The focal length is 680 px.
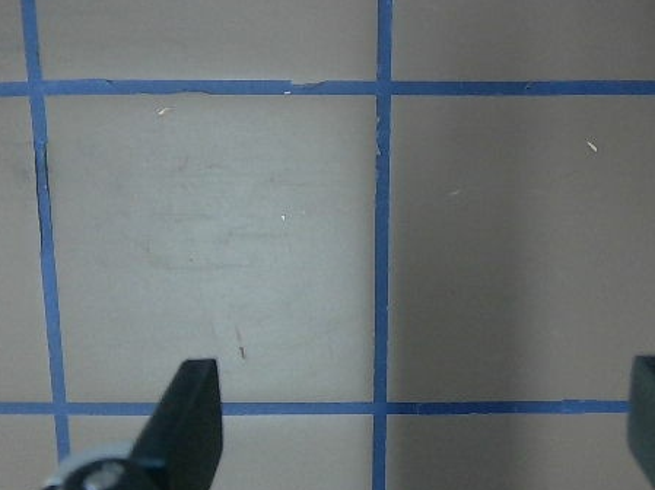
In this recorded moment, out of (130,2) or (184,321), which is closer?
(130,2)

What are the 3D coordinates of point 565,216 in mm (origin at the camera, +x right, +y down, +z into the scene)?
(171, -20, 481)

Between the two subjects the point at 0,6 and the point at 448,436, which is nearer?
the point at 0,6

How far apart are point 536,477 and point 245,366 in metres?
0.240

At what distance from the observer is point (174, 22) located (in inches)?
18.30

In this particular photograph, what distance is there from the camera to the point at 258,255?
0.501 metres

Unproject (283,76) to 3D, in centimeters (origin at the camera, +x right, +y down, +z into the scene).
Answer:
(-3.0, -11.7, 46.9)

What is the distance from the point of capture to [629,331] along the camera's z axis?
19.63 inches

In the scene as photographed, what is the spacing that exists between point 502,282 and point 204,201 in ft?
0.733

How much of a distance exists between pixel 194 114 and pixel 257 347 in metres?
0.177

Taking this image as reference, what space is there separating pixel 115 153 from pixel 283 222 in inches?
5.00

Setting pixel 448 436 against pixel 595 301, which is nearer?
pixel 595 301

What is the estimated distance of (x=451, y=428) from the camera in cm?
52.5

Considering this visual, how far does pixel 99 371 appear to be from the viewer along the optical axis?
1.738 feet

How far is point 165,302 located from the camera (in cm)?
51.4

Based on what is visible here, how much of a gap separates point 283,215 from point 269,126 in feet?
0.211

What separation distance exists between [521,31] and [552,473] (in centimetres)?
33.5

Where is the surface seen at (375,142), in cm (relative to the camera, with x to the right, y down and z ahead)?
(3.4, -7.2, 47.6)

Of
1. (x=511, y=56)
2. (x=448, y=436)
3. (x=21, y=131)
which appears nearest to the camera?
(x=511, y=56)

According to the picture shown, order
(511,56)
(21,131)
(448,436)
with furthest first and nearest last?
(448,436) > (21,131) > (511,56)

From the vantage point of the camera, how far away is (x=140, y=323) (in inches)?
20.42

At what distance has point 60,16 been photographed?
1.537ft

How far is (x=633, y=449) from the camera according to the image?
140 millimetres
